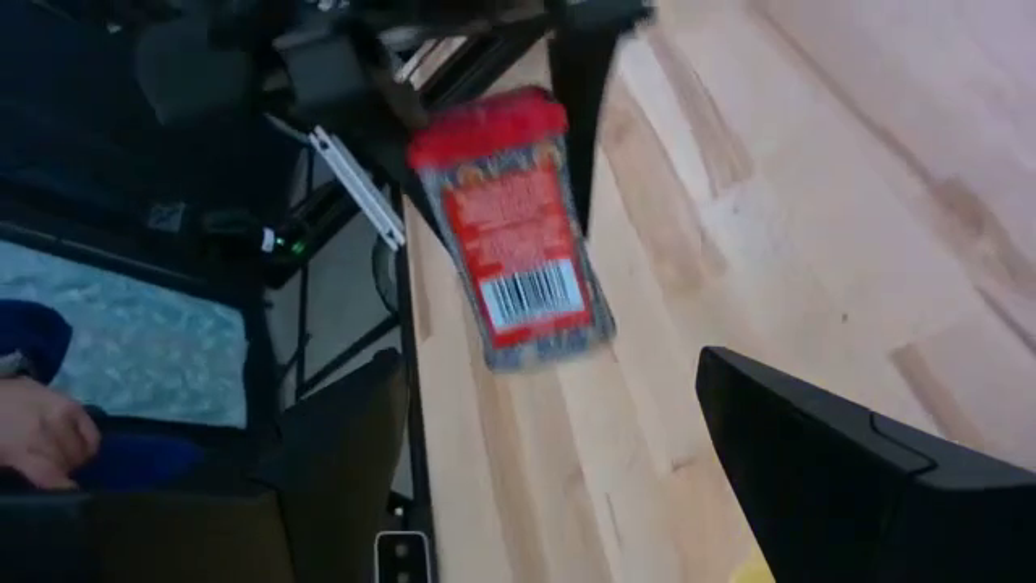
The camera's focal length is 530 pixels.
Actual length of the red lid near (515, 119), please.

44 mm

i need the depth for the red lid near (515, 119)

143 mm

